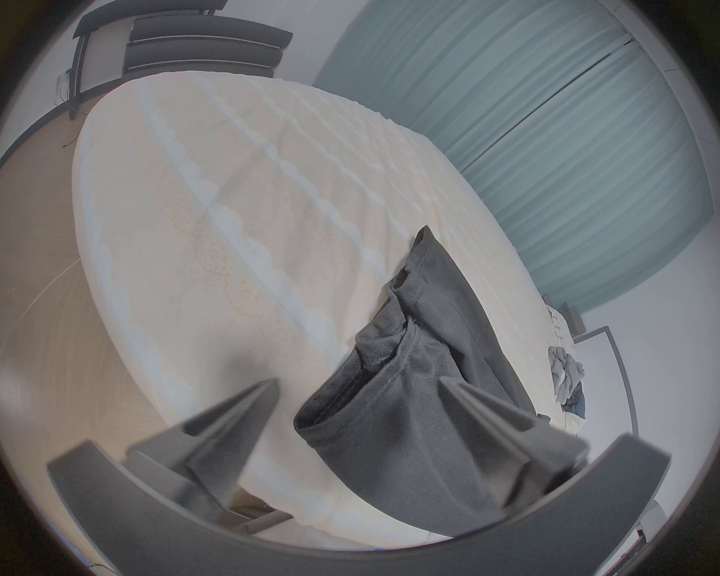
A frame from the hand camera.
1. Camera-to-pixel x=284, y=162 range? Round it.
Roughly 15 cm from the viewpoint.
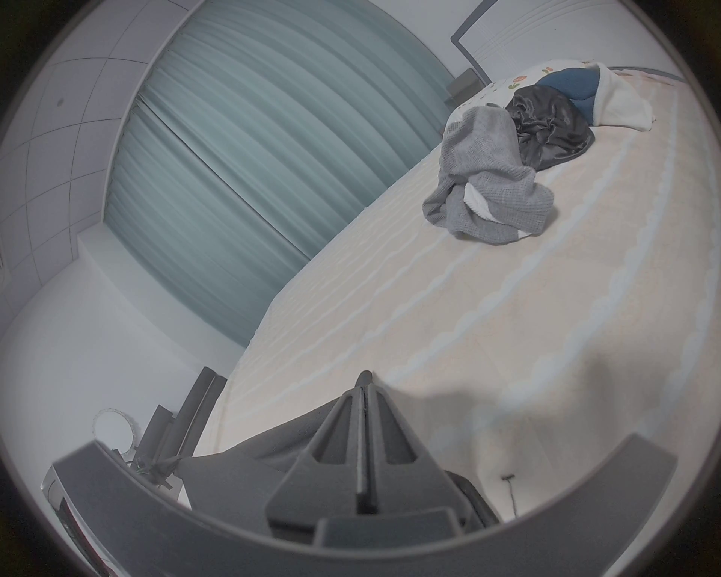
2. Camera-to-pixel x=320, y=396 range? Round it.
Roughly 24 cm from the viewpoint.
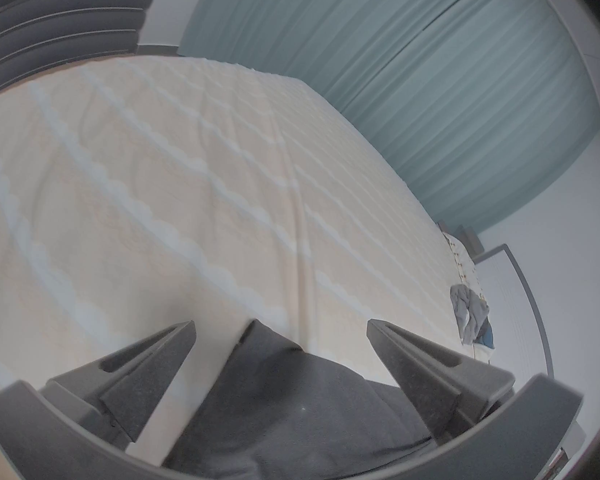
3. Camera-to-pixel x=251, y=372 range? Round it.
Roughly 11 cm from the viewpoint.
